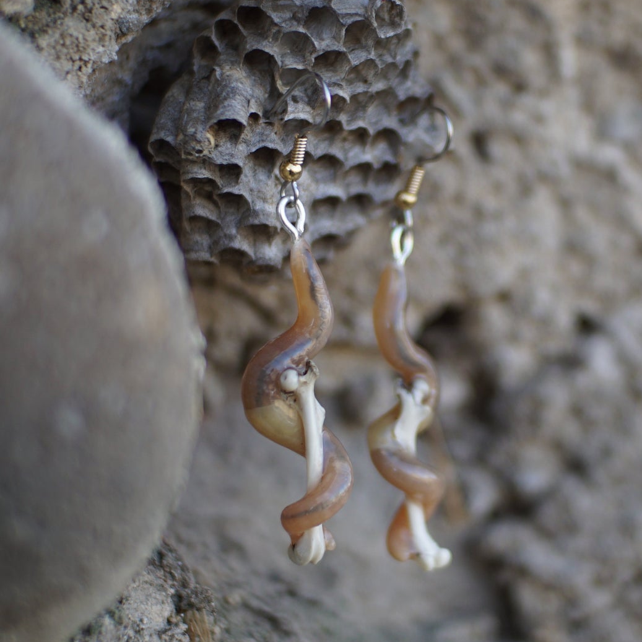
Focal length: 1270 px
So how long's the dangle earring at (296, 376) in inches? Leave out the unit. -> 2.3
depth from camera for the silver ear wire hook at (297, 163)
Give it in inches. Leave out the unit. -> 6.4
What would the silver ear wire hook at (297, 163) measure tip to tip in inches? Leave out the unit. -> 0.8
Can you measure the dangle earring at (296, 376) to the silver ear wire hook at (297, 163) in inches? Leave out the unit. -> 1.1
